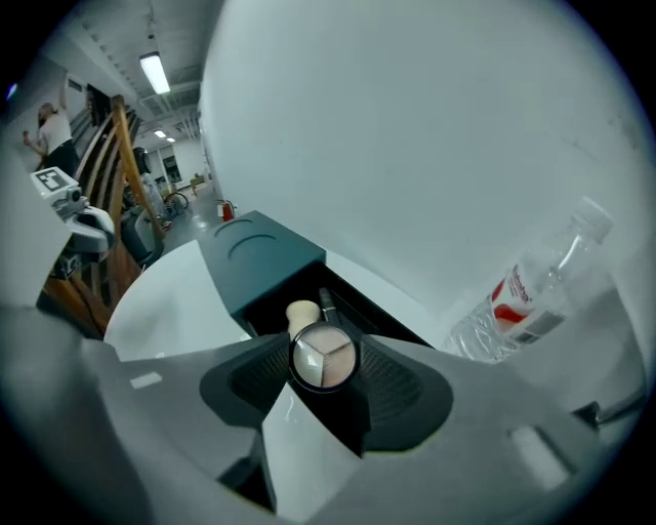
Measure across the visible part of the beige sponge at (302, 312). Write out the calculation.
Actual size ≈ 4.1 cm
Edges: (288, 324), (315, 303)
Apparent size = sqrt((315 - 288)^2 + (324 - 303)^2) = 34 px
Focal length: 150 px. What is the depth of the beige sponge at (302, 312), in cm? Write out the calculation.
Depth = focal length * actual size / apparent size = 150 * 4.1 / 34 = 18.1 cm
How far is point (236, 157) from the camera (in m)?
0.733
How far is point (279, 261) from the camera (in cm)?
20.8
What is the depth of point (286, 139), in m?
0.315
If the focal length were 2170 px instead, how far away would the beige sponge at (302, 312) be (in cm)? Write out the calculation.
Depth = focal length * actual size / apparent size = 2170 * 4.1 / 34 = 261.7 cm
